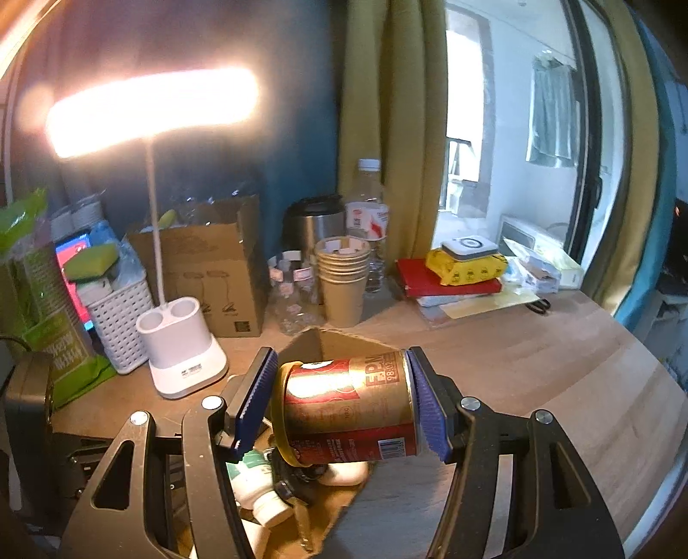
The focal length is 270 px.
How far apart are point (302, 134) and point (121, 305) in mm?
340

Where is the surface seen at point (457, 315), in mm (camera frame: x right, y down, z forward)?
(184, 54, 387)

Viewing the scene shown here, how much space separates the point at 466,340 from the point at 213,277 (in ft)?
1.152

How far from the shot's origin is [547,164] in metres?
1.212

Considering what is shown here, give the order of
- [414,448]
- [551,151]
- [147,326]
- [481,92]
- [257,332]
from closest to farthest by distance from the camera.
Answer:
1. [414,448]
2. [147,326]
3. [257,332]
4. [551,151]
5. [481,92]

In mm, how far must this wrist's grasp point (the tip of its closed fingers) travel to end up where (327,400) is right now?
33

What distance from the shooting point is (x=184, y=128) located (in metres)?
0.296

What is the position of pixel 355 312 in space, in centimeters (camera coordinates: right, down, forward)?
(2.2, 4.4, 37.1)

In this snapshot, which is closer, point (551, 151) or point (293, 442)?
point (293, 442)

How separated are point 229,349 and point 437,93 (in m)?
0.493

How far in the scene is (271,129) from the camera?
327 millimetres

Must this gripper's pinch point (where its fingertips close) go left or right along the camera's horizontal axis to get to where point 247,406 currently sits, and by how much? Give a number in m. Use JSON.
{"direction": "left", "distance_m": 0.032}

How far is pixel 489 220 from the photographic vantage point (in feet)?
6.757

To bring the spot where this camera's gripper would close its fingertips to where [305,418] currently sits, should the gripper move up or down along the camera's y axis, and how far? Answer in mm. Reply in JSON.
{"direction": "down", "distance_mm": 18}

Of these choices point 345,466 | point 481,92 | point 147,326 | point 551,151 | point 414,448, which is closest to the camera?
point 414,448

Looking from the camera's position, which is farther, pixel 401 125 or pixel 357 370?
pixel 401 125

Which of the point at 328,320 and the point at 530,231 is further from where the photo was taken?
the point at 530,231

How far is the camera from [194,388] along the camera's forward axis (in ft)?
0.844

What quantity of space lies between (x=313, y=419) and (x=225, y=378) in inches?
9.32

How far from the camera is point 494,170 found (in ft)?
6.072

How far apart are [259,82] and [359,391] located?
0.395 m

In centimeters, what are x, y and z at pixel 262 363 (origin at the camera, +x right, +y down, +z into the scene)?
(-3.1, 3.4, 10.2)

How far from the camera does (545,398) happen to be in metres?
0.226

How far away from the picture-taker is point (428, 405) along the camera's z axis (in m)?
0.084

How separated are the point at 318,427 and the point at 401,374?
4.0cm

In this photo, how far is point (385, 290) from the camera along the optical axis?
46.6 centimetres

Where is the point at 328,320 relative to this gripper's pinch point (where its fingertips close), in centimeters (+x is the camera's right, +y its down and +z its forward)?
(-1.8, 2.1, 25.6)
